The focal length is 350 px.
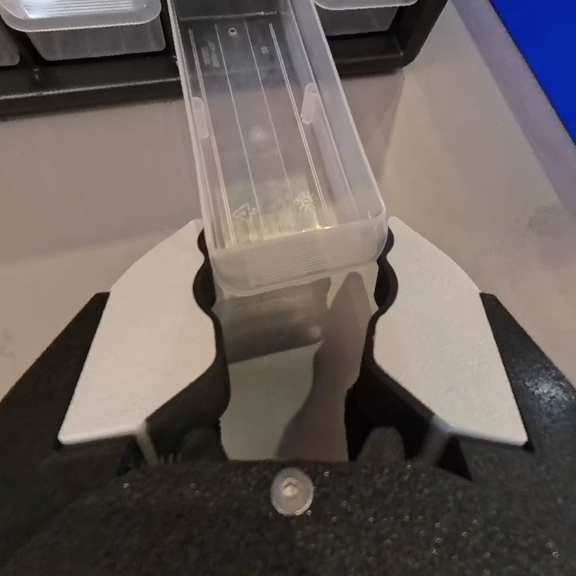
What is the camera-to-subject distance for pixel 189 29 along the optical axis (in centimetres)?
15.1

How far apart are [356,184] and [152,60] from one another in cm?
11.9

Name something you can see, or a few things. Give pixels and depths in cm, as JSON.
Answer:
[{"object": "pale grey table", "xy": [14, 213], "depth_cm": 15.2}, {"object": "black cabinet", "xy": [418, 41], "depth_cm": 16.9}]

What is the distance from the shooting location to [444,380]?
70 millimetres

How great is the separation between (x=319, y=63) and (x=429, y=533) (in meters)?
0.143

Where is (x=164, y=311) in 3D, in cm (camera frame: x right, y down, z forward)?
(-2.9, 0.5, 8.6)

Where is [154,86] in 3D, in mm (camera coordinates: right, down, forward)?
(-63, -97, 158)

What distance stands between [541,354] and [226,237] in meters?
0.108

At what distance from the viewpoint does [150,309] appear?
0.087 metres

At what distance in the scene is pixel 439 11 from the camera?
0.154m

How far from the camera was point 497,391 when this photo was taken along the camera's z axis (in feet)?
0.223

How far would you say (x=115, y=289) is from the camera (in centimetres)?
9.2

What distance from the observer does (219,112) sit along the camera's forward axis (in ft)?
0.505

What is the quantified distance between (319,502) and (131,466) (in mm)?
33

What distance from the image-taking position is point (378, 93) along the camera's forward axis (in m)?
0.191
